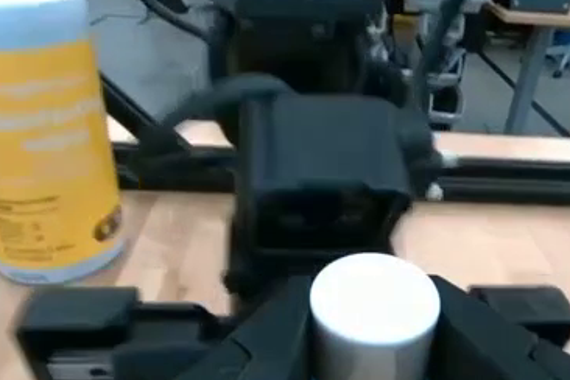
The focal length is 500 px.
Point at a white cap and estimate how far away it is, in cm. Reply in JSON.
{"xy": [372, 293], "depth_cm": 8.6}
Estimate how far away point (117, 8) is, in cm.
415.9
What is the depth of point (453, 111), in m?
2.187
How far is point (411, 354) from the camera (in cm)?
8.2
